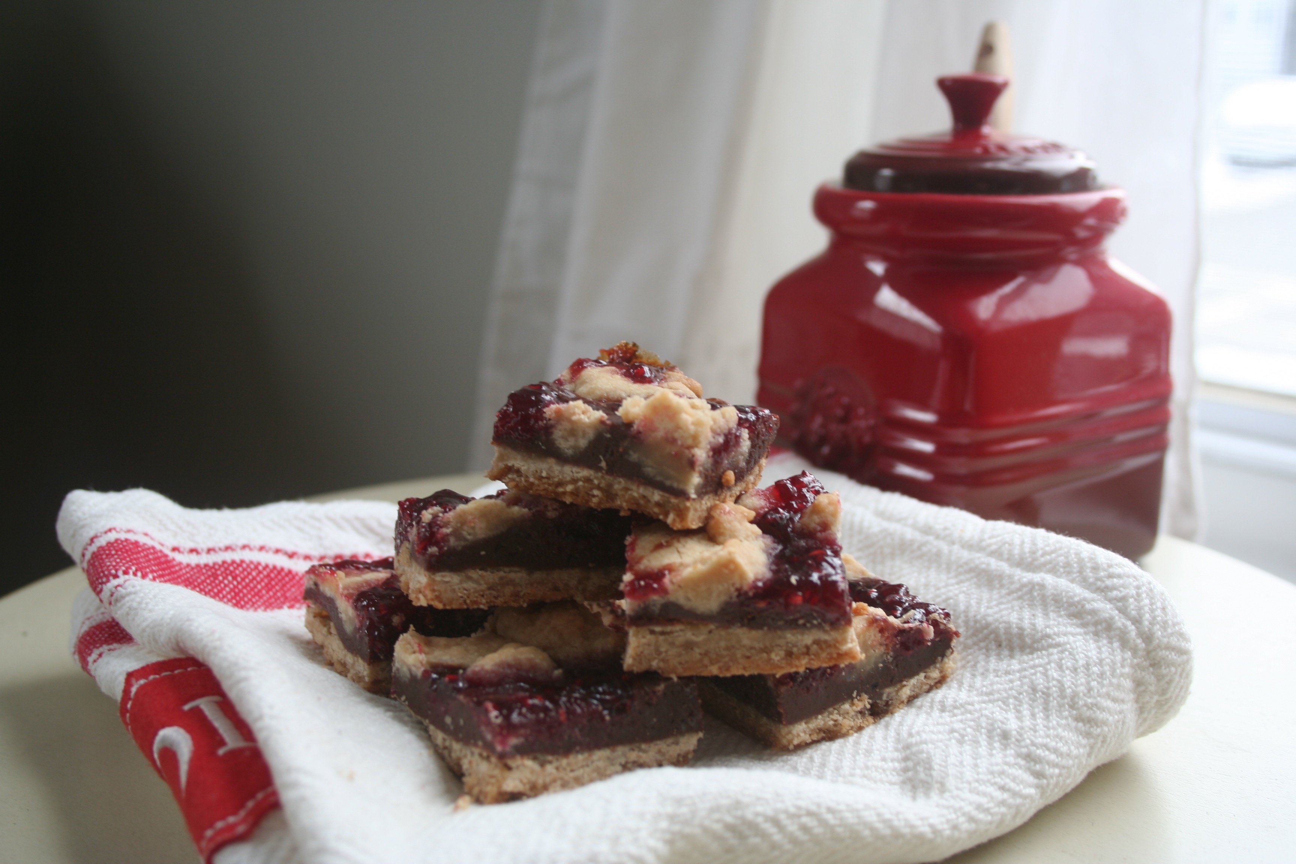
Figure out whether the jar lid or the stack of dessert bars is nearer the camera.
stack of dessert bars
how long the jar lid is in centimeters? Digits only.
6.3
how wide would u say the red ceramic jar is
Measure in centimeters. Digits only.
10.4
